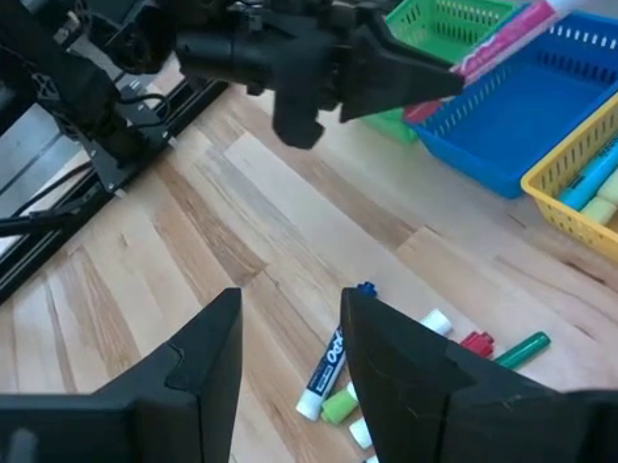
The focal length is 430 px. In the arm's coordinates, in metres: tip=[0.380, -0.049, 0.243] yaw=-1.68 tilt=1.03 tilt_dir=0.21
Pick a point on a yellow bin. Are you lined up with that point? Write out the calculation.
Yellow bin: at (614, 239)
Spot straight below the gripper: (435, 438)
Error right in the image ≈ 0.132 m
Error up in the image ≈ 0.093 m
Image right, in the arm's axes = (cos(yaw), sin(yaw)) = (cos(-1.68), sin(-1.68)) = (-0.109, -0.994)
Image up, in the arm's axes = (-sin(yaw), cos(yaw)) = (0.994, -0.109)
Move = error right · image right + error up · image up = 0.132 · (-0.109, -0.994) + 0.093 · (0.994, -0.109) = (0.078, -0.141) m
Target = tip + move = (0.380, -0.049) + (0.078, -0.141) = (0.458, -0.190) m
Distance to move = √(0.078² + (-0.141)²) = 0.161 m
Lined up (within 0.02 m)? 0.161 ≥ 0.02, so no
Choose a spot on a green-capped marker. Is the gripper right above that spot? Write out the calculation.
Green-capped marker: at (341, 404)
Spot straight below the gripper: (435, 438)
Error right in the image ≈ -0.061 m
Error up in the image ≈ 0.026 m
Image right, in the arm's axes = (cos(yaw), sin(yaw)) = (cos(-1.68), sin(-1.68)) = (-0.109, -0.994)
Image up, in the arm's axes = (-sin(yaw), cos(yaw)) = (0.994, -0.109)
Move = error right · image right + error up · image up = -0.061 · (-0.109, -0.994) + 0.026 · (0.994, -0.109) = (0.032, 0.058) m
Target = tip + move = (0.380, -0.049) + (0.032, 0.058) = (0.412, 0.009) m
Distance to move = √(0.032² + 0.058²) = 0.066 m
Lined up (within 0.02 m)? 0.066 ≥ 0.02, so no
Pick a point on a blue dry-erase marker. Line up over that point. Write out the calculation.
Blue dry-erase marker: at (577, 194)
Spot straight below the gripper: (435, 438)
Error right in the image ≈ 0.135 m
Error up in the image ≈ 0.146 m
Image right, in the arm's axes = (cos(yaw), sin(yaw)) = (cos(-1.68), sin(-1.68)) = (-0.109, -0.994)
Image up, in the arm's axes = (-sin(yaw), cos(yaw)) = (0.994, -0.109)
Move = error right · image right + error up · image up = 0.135 · (-0.109, -0.994) + 0.146 · (0.994, -0.109) = (0.130, -0.150) m
Target = tip + move = (0.380, -0.049) + (0.130, -0.150) = (0.510, -0.199) m
Distance to move = √(0.130² + (-0.150)²) = 0.198 m
Lined up to begin with (within 0.02 m)? 0.198 ≥ 0.02, so no
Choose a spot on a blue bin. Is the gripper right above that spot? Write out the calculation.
Blue bin: at (495, 129)
Spot straight below the gripper: (435, 438)
Error right in the image ≈ 0.110 m
Error up in the image ≈ 0.246 m
Image right, in the arm's axes = (cos(yaw), sin(yaw)) = (cos(-1.68), sin(-1.68)) = (-0.109, -0.994)
Image up, in the arm's axes = (-sin(yaw), cos(yaw)) = (0.994, -0.109)
Move = error right · image right + error up · image up = 0.110 · (-0.109, -0.994) + 0.246 · (0.994, -0.109) = (0.233, -0.136) m
Target = tip + move = (0.380, -0.049) + (0.233, -0.136) = (0.613, -0.185) m
Distance to move = √(0.233² + (-0.136)²) = 0.270 m
Lined up (within 0.02 m)? 0.270 ≥ 0.02, so no
